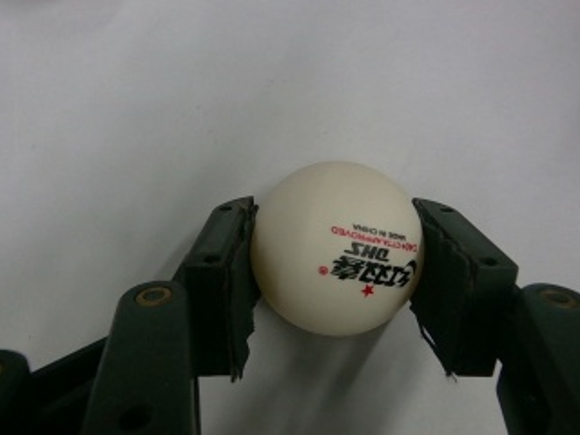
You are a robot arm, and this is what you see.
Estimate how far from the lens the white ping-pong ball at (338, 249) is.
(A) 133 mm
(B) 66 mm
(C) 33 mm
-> B
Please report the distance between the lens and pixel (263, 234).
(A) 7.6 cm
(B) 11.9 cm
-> A
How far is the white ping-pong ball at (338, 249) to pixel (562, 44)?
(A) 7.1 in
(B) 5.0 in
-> B
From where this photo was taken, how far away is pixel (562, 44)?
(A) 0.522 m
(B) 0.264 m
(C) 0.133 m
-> C
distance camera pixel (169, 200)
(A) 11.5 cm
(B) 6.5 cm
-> A
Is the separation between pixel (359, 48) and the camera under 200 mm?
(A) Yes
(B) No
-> A
